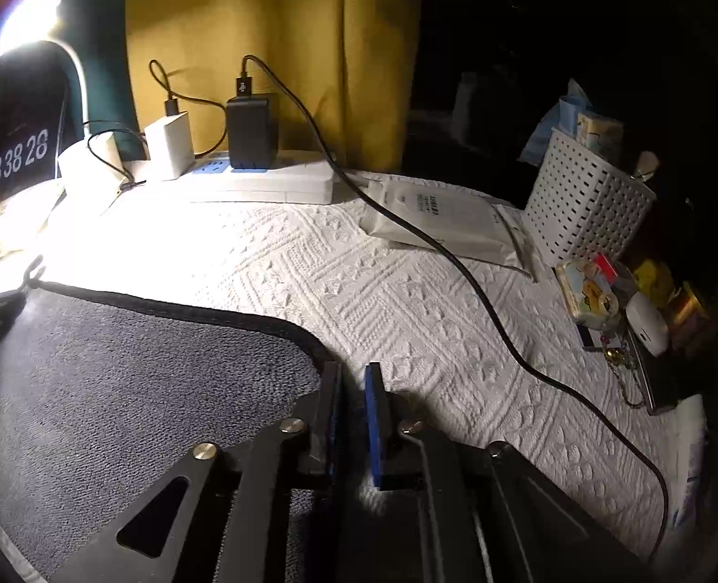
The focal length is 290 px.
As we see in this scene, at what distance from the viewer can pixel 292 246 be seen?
0.202 metres

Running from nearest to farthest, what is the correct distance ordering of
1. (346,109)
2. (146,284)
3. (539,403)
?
1. (539,403)
2. (146,284)
3. (346,109)

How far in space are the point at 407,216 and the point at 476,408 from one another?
147 mm

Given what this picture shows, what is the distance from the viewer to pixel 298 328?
14.6 centimetres

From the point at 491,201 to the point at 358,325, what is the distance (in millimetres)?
229

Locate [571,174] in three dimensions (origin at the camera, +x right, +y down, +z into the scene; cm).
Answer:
(18.8, -10.3, 18.7)

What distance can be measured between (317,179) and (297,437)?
0.696ft

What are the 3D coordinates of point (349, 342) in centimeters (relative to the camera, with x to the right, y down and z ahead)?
(-0.5, 2.8, 15.4)

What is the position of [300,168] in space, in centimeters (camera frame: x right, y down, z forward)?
(-5.2, -11.1, 24.0)

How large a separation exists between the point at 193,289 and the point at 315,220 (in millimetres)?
110

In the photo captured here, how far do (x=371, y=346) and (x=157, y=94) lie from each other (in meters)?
0.355

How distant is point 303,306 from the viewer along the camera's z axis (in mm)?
166

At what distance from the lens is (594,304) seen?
0.551ft

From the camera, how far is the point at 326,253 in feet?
0.666

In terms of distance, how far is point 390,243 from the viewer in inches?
8.62

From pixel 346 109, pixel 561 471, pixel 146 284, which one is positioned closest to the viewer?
pixel 561 471

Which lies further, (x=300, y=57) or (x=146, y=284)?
(x=300, y=57)

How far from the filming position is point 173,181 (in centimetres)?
21.6

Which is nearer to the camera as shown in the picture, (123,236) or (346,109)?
(123,236)

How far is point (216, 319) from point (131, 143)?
0.325 metres

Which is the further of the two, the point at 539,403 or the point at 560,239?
the point at 560,239

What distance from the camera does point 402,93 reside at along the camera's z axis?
9.04 inches

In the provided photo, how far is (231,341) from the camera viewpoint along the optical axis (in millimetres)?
134
